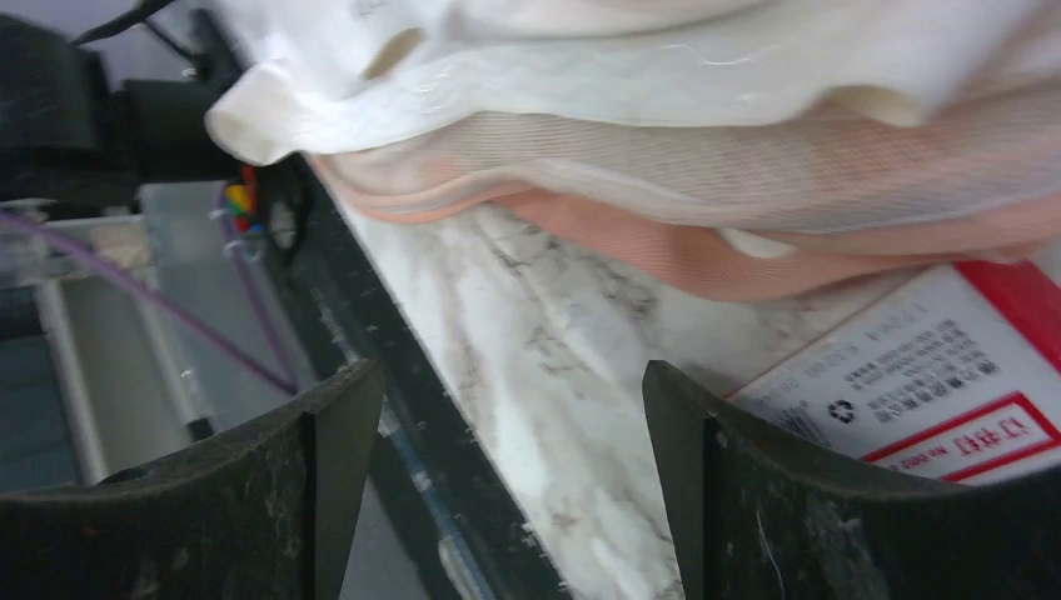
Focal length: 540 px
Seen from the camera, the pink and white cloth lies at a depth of 10 cm.
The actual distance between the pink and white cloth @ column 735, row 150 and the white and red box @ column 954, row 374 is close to 5 cm.
